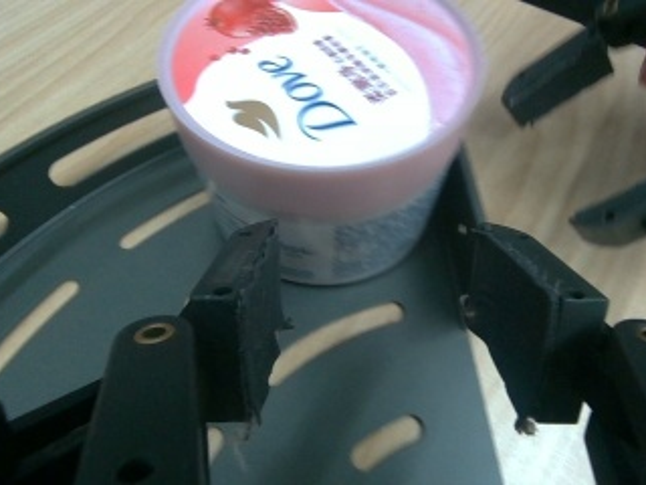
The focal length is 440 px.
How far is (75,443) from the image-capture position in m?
0.064

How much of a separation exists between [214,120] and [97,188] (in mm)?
98

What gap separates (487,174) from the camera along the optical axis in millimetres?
198

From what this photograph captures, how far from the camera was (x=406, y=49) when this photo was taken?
132 millimetres

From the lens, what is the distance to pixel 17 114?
217mm

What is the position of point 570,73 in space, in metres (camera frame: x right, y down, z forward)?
(0.097, -0.066, 0.168)

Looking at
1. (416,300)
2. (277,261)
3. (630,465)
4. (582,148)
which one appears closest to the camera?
(630,465)

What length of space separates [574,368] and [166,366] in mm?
67

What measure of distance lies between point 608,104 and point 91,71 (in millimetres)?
270

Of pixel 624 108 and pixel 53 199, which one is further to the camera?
pixel 624 108

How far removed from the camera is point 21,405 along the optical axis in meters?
0.149

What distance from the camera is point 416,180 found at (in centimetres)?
12.5

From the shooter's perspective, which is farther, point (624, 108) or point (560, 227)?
point (624, 108)

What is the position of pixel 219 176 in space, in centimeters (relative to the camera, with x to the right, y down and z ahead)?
(-2.9, -1.9, 12.5)

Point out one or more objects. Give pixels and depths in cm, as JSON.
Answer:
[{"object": "pink Dove tub", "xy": [319, 95], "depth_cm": 12.1}]

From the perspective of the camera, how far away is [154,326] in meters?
0.072

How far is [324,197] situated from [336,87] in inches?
1.25

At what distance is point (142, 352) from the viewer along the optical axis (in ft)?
0.217
